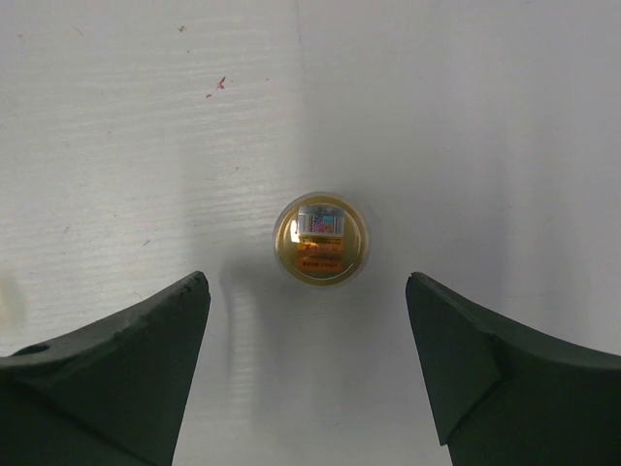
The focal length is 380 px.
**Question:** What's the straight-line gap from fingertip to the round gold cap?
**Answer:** 1.9 cm

